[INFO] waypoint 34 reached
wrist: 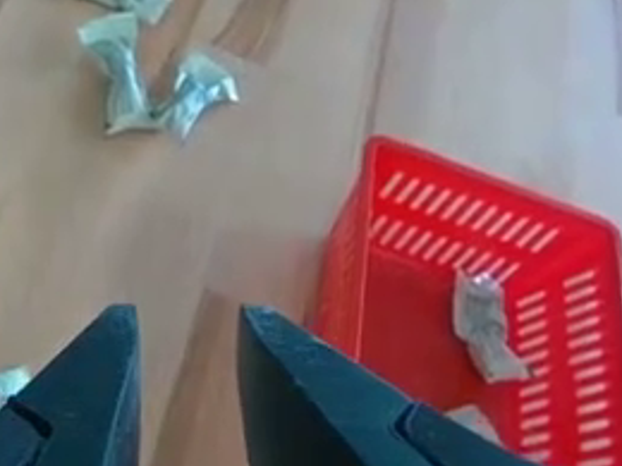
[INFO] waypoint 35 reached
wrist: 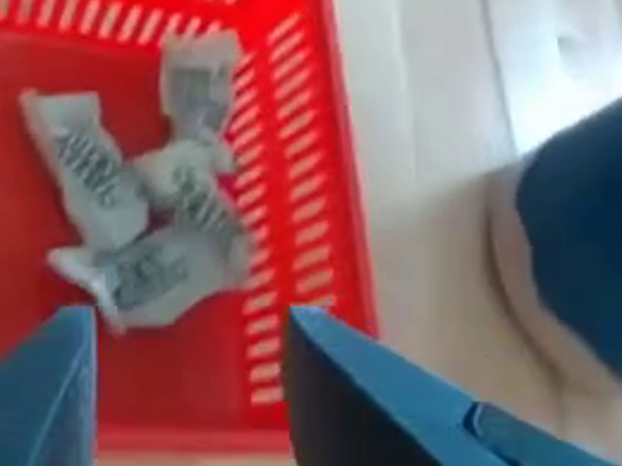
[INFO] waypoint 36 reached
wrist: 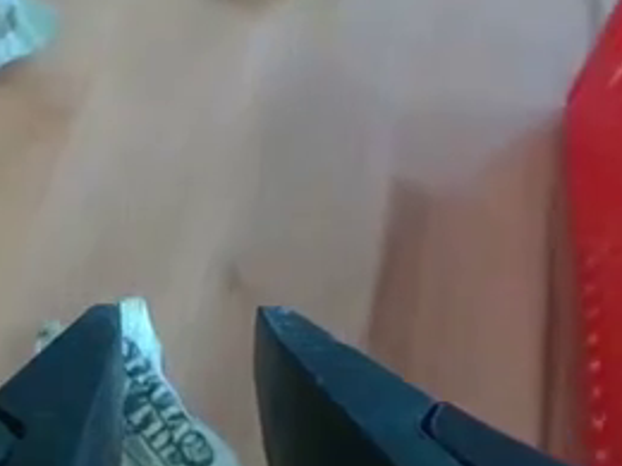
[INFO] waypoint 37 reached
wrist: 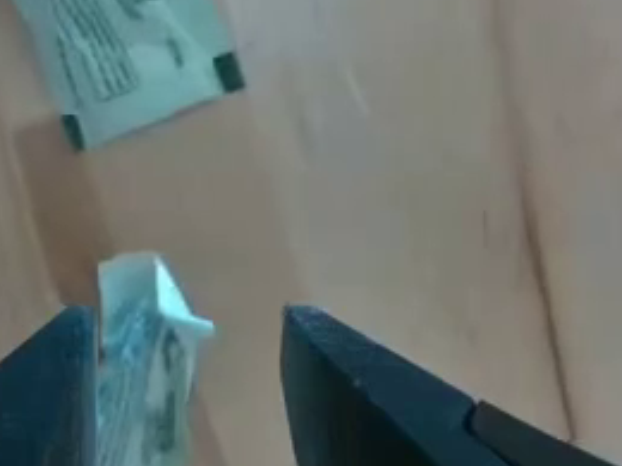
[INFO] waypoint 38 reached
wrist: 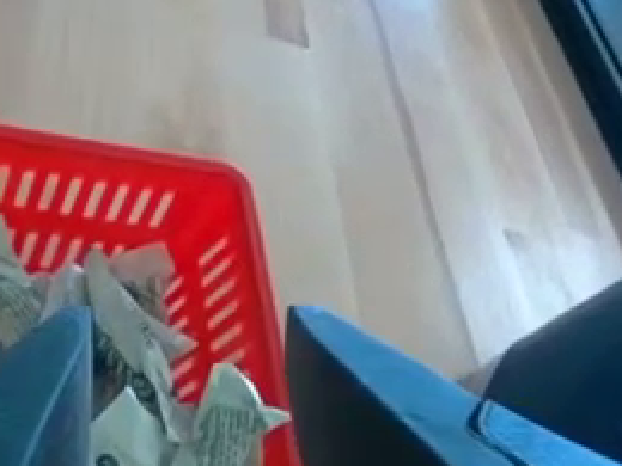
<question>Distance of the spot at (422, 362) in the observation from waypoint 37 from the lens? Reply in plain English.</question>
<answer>The spot at (422, 362) in the observation from waypoint 37 appears at a camera distance of 14.2 centimeters.</answer>
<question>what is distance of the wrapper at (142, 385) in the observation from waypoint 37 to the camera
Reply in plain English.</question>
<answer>The camera is separated from the wrapper at (142, 385) in the observation from waypoint 37 by 13.6 centimeters.</answer>
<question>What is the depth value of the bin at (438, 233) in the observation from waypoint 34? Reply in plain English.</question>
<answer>The distance between the lens and the bin at (438, 233) in the observation from waypoint 34 is 34.9 centimeters.</answer>
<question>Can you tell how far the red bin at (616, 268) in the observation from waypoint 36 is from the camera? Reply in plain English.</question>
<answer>The picture puts the red bin at (616, 268) in the observation from waypoint 36 at a depth of 19.7 centimeters.</answer>
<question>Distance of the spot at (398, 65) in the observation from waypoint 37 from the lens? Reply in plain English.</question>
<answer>The depth of the spot at (398, 65) in the observation from waypoint 37 is 13.4 centimeters.</answer>
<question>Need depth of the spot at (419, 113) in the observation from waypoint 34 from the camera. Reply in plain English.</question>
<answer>Measured from the camera, the spot at (419, 113) in the observation from waypoint 34 is 41.8 centimeters away.</answer>
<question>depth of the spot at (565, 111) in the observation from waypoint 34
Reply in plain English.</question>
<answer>By my estimate, the spot at (565, 111) in the observation from waypoint 34 is 46.7 centimeters from the camera.</answer>
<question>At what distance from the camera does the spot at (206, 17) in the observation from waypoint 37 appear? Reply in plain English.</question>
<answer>The spot at (206, 17) in the observation from waypoint 37 lies at roughly 13.0 centimeters from the camera.</answer>
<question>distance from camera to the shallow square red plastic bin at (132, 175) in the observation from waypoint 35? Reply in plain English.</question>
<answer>In camera coordinates, the shallow square red plastic bin at (132, 175) in the observation from waypoint 35 has a depth of 23.4 centimeters.</answer>
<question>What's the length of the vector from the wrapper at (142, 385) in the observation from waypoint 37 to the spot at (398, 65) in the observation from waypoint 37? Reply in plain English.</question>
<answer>Between the wrapper at (142, 385) in the observation from waypoint 37 and the spot at (398, 65) in the observation from waypoint 37, the distance is 7.0 centimeters.</answer>
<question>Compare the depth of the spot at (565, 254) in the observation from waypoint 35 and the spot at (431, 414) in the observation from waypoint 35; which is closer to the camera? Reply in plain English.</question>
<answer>Looking at the spot at (565, 254) in the observation from waypoint 35 and the spot at (431, 414) in the observation from waypoint 35, the camera sits closer to the spot at (431, 414) in the observation from waypoint 35.</answer>
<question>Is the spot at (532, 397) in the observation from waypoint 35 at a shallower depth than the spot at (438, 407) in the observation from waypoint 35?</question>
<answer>No.</answer>
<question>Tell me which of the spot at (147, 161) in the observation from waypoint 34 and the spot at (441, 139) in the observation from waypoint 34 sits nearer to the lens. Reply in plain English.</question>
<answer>Between the spot at (441, 139) in the observation from waypoint 34 and the spot at (147, 161) in the observation from waypoint 34, the nearer to the camera turns out to be the spot at (147, 161) in the observation from waypoint 34.</answer>
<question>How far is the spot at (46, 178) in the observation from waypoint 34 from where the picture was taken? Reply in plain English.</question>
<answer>Seen from the camera, the spot at (46, 178) in the observation from waypoint 34 lies at a depth of 30.5 centimeters.</answer>
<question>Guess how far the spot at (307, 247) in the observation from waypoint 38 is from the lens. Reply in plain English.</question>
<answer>The z-distance from the camera to the spot at (307, 247) in the observation from waypoint 38 is 31.0 centimeters.</answer>
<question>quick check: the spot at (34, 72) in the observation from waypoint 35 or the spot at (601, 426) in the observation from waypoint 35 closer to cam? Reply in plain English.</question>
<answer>Weighing the spot at (34, 72) in the observation from waypoint 35 against the spot at (601, 426) in the observation from waypoint 35 for camera distance, the nearer is the spot at (34, 72) in the observation from waypoint 35.</answer>
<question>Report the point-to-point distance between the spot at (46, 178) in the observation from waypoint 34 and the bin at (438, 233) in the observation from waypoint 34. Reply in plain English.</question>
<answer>Between the spot at (46, 178) in the observation from waypoint 34 and the bin at (438, 233) in the observation from waypoint 34, the distance is 16.6 centimeters.</answer>
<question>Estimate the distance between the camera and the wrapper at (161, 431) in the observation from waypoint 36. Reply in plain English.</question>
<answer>Seen from the camera, the wrapper at (161, 431) in the observation from waypoint 36 lies at a depth of 15.6 centimeters.</answer>
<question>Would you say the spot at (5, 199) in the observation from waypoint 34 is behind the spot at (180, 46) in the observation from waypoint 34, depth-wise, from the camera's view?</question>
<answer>No.</answer>
